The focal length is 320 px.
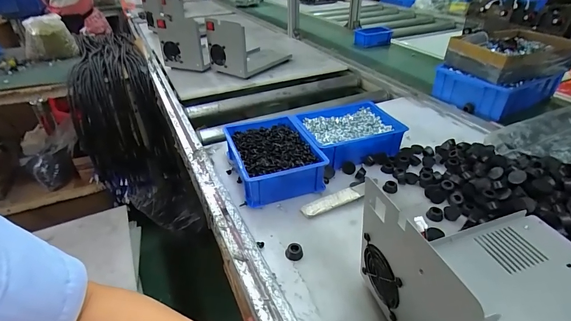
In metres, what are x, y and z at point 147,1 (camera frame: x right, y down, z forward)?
(-0.645, -0.741, 1.497)

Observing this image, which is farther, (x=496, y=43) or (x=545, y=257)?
(x=496, y=43)

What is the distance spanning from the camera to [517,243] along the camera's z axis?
0.426 meters

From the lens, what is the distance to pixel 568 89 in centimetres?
96.9

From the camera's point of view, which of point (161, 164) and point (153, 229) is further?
point (153, 229)

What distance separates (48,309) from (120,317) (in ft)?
0.191

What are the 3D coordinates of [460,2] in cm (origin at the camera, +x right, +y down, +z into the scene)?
(112.3, -100.9, 205.2)

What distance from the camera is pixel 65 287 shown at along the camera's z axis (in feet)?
0.908

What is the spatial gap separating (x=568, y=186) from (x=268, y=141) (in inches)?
19.15

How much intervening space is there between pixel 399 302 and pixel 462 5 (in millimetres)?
2303

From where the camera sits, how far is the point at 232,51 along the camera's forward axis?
987mm

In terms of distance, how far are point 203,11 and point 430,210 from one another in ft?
6.915

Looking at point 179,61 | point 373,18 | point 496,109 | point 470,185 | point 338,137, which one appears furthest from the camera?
point 373,18

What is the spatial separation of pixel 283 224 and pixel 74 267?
0.924ft

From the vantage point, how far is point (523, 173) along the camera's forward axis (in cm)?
50.9

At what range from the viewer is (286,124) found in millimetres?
676

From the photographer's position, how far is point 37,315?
0.246 metres

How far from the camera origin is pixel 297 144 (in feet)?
1.963

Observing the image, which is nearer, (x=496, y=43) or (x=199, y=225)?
(x=496, y=43)

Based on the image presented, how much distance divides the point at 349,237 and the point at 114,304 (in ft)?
1.036

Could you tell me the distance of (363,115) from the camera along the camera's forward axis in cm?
71.4

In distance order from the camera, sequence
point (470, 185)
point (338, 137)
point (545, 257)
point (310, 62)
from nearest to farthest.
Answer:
point (545, 257), point (470, 185), point (338, 137), point (310, 62)

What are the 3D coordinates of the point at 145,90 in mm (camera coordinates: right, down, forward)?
(-504, -250, 1150)
